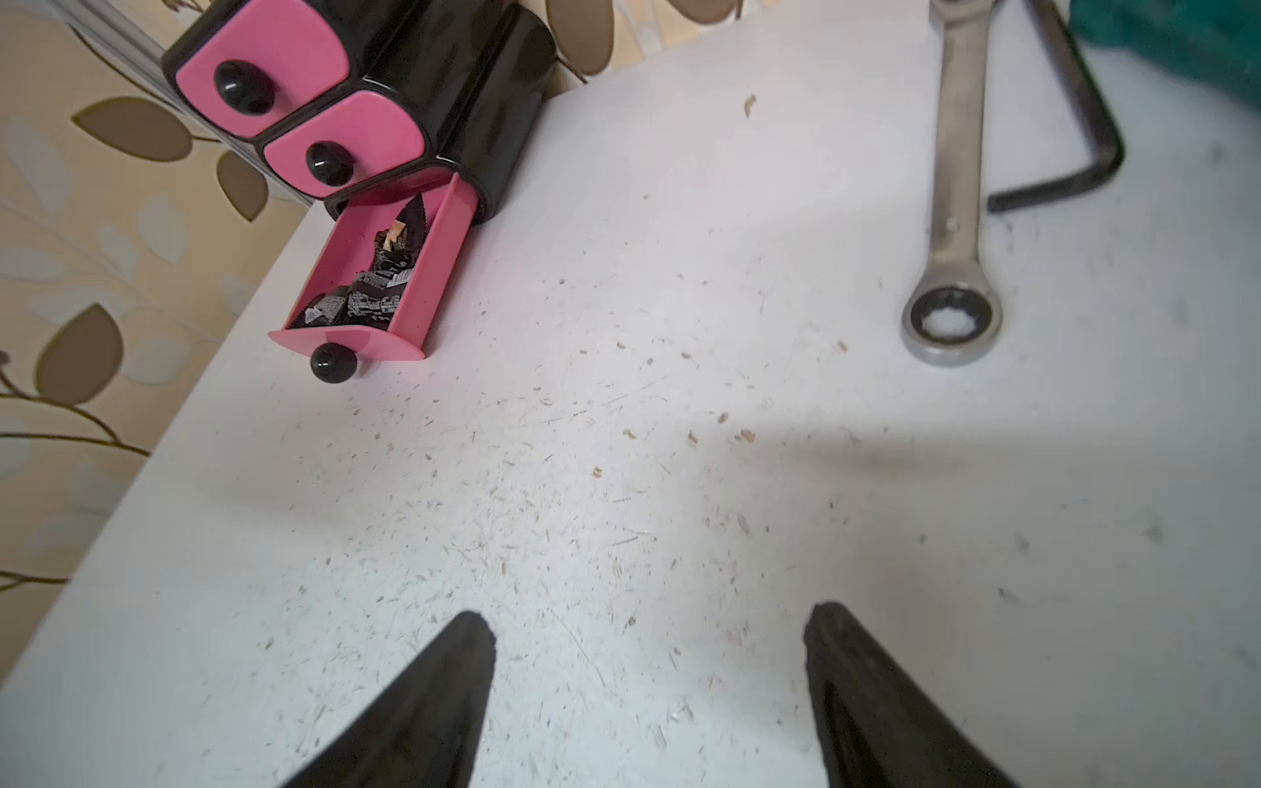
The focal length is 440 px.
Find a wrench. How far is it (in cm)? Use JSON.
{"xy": [952, 316], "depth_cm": 18.3}
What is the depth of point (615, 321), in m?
0.269
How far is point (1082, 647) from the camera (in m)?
0.128
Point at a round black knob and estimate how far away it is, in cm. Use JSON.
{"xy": [247, 88], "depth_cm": 29.5}
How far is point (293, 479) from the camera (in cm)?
35.2
